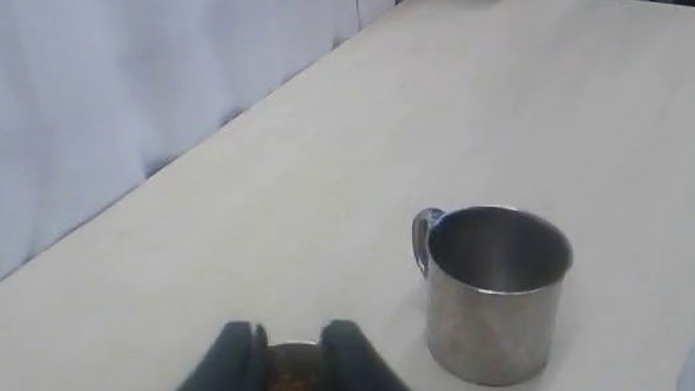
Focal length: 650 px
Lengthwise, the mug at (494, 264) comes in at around 11.0cm.
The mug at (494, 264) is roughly 7.2cm across.
